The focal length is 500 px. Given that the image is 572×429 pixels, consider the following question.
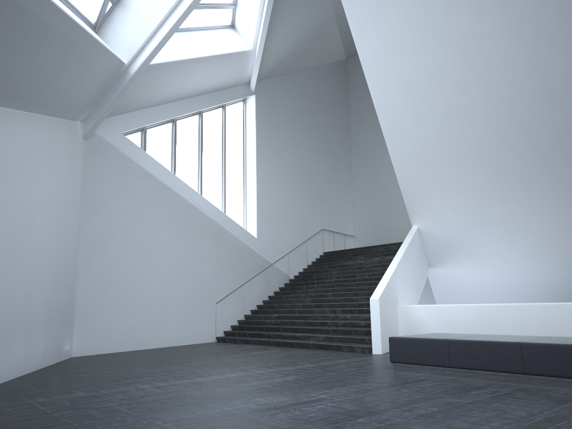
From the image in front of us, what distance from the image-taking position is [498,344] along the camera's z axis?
7.20m

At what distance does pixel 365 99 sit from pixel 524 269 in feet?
46.5

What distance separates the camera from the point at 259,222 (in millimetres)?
19282

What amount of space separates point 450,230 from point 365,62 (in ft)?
20.9

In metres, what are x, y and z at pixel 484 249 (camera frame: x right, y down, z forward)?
(6.27, 1.11, 15.69)

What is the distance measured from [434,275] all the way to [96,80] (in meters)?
13.6

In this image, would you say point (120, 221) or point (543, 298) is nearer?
point (120, 221)

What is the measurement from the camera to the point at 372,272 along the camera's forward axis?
1774cm

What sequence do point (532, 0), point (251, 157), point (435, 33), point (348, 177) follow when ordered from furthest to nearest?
point (348, 177) > point (251, 157) > point (435, 33) > point (532, 0)

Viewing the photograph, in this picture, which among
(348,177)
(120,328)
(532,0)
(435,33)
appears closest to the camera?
(532,0)

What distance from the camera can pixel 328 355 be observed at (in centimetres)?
1130

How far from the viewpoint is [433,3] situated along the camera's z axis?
10473 mm

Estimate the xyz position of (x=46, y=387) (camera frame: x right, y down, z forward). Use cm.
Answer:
(-360, 260, 743)

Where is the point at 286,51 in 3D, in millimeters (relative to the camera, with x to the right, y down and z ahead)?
(11, -6460, 19653)

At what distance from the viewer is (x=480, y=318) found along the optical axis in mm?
11405

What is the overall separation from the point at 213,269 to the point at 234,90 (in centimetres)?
696

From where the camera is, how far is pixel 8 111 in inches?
339

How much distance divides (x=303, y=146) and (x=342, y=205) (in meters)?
4.33

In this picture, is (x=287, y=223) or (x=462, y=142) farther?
(x=287, y=223)

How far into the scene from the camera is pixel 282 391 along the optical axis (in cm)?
673

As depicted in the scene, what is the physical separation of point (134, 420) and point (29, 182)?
228 inches

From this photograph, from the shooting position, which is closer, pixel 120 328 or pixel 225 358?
pixel 225 358

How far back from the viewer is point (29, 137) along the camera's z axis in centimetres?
928
